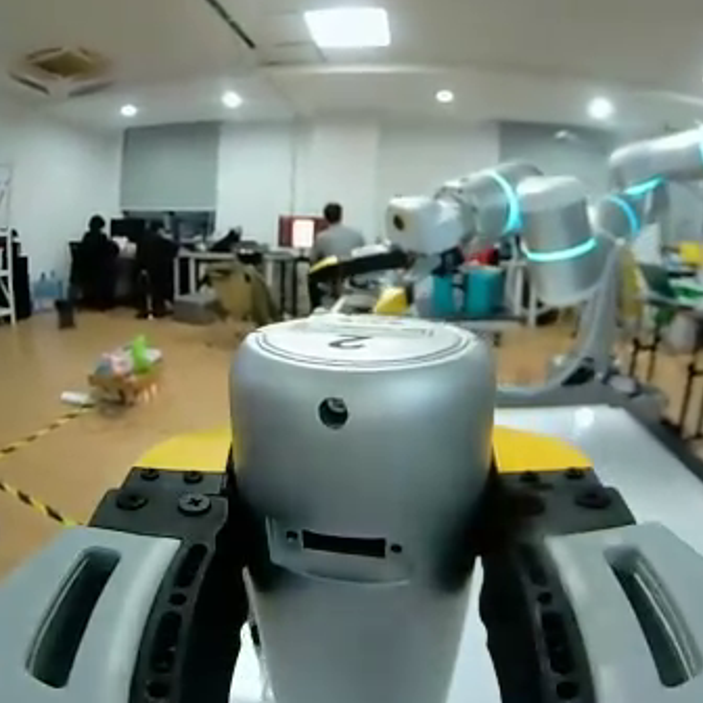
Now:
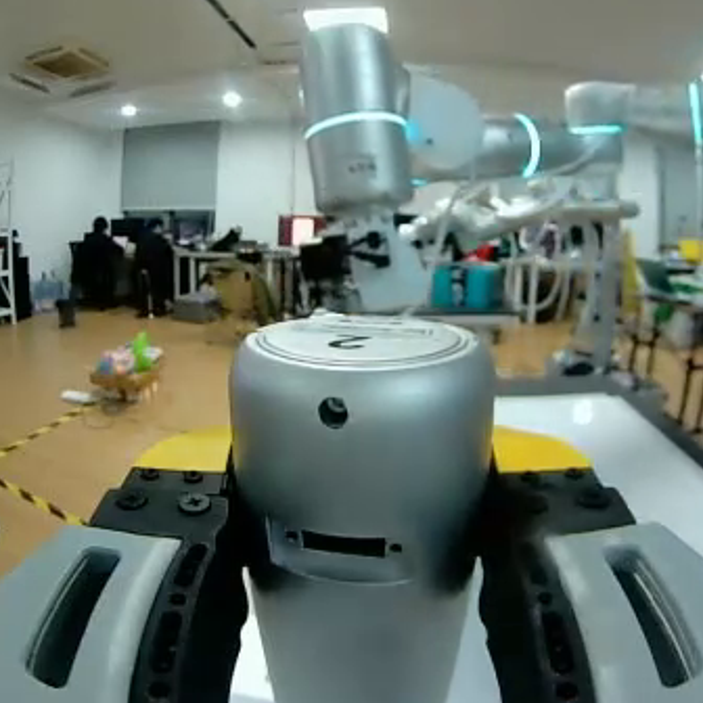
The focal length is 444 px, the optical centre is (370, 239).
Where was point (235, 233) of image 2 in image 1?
[235, 233]
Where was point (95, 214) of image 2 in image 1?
[92, 213]
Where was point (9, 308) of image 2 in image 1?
[8, 308]
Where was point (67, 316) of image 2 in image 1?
[67, 317]
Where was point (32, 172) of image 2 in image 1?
[31, 172]
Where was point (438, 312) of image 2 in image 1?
[439, 316]
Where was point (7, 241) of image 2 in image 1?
[6, 241]
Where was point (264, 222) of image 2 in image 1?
[264, 223]
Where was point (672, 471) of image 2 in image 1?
[672, 480]
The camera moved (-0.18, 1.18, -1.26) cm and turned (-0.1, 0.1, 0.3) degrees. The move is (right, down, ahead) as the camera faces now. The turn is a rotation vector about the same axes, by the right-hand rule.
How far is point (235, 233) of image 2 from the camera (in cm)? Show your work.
In image 1: (235, 233)
Lens distortion: small
Without the rotation = (235, 233) rotated by (0.1, -0.1, -0.3) degrees = (234, 233)
Shift in x = 234 - 235 = -1 px, too small to triangulate
Estimated depth ≈ 495.0 cm
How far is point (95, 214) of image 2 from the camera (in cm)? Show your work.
In image 1: (92, 213)
Lens distortion: too large to triangulate
Estimated depth ≈ 500.7 cm
